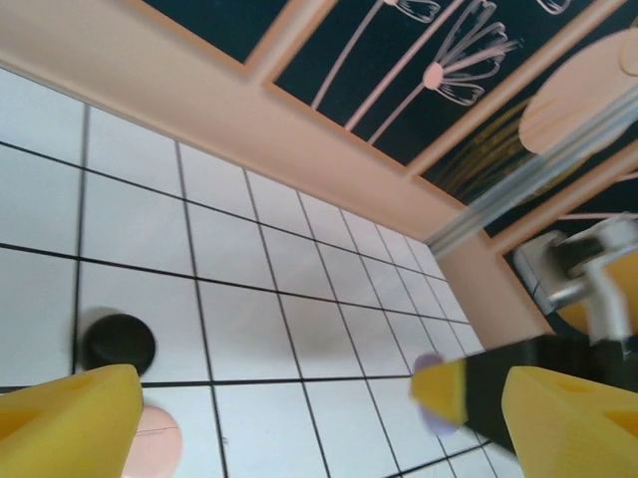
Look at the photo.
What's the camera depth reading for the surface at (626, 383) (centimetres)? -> 17.3 cm
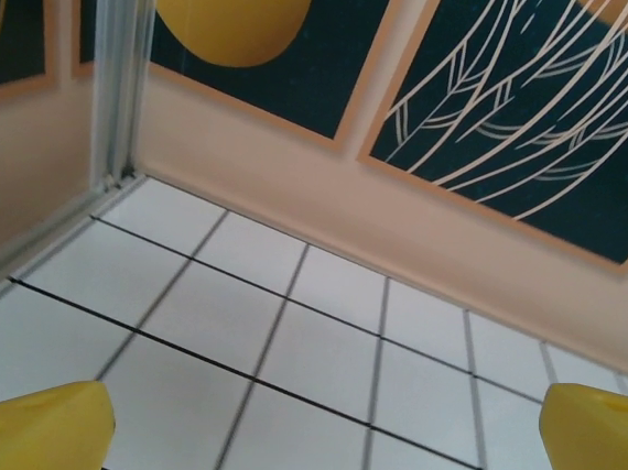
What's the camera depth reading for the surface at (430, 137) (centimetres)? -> 45.3 cm
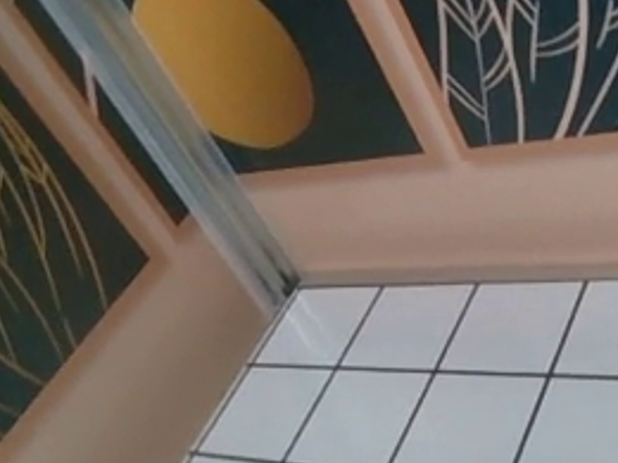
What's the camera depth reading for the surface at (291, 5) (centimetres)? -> 73.9 cm
